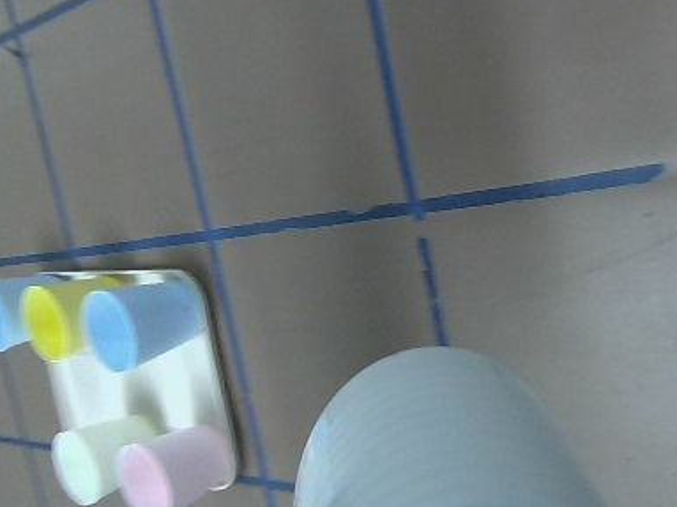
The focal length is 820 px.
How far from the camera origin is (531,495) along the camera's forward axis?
0.134 meters

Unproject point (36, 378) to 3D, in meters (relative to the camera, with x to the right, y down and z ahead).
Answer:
(-0.373, 0.156, 1.054)

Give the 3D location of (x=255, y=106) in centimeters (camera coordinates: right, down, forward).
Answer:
(-6.7, -11.9, 67.7)

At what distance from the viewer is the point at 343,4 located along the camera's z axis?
0.593 m

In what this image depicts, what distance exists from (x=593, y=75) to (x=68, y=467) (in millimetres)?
656

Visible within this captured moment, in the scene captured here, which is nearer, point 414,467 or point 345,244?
point 414,467

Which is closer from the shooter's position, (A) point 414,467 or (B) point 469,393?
(A) point 414,467

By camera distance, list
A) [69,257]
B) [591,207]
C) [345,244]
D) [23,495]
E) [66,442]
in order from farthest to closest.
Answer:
1. [23,495]
2. [69,257]
3. [66,442]
4. [345,244]
5. [591,207]

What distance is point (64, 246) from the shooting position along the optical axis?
931mm

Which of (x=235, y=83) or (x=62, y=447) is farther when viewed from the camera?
(x=62, y=447)

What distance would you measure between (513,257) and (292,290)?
22.1cm

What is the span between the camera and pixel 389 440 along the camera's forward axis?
15.9 centimetres

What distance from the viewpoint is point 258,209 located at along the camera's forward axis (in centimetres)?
70.3

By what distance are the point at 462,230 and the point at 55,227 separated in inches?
21.29

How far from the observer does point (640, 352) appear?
1.614ft

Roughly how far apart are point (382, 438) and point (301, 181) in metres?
0.511

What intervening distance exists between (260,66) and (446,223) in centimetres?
20.8

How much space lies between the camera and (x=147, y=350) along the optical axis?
2.412ft

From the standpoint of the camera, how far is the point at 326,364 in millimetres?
690

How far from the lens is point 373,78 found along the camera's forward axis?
1.930 ft

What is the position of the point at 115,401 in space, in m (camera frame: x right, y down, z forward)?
(-0.246, 0.165, 0.934)

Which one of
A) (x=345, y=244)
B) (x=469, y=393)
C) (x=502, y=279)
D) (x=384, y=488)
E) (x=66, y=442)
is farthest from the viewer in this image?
(x=66, y=442)

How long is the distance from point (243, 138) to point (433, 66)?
0.674 feet
